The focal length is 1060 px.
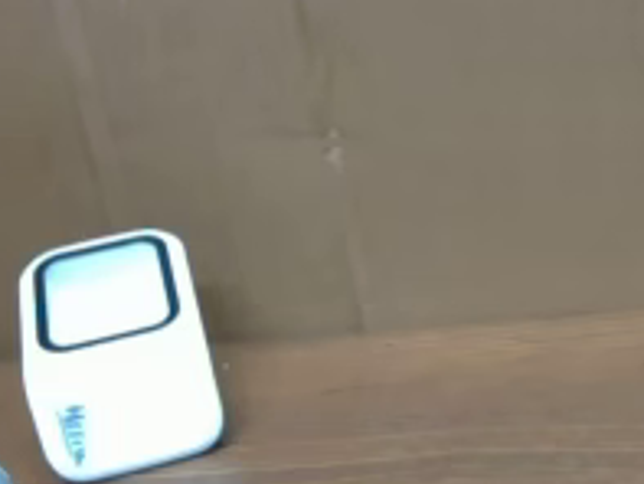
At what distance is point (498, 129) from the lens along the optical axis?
59.6cm

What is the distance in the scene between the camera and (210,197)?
656 millimetres

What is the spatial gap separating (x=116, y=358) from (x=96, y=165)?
17.7 centimetres

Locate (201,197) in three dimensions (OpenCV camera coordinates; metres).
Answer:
(-0.070, -0.025, 0.658)

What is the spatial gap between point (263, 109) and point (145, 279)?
0.125 meters

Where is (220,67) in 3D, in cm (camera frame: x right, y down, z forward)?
(-5.5, -9.7, 62.7)

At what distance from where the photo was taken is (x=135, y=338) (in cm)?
53.8

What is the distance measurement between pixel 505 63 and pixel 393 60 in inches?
2.42

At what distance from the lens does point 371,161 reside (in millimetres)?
622

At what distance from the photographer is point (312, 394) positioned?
588mm

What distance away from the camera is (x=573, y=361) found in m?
0.564

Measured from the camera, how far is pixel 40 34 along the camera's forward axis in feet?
2.131

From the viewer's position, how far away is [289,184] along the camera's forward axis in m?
0.641

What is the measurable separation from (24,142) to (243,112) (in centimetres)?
14.2

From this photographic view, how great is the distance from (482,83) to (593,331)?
0.152 meters

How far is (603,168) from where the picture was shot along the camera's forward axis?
1.927 feet

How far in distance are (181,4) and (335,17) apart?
0.088 metres

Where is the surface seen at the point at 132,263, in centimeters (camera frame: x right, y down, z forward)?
(-10.0, 1.3, 58.8)
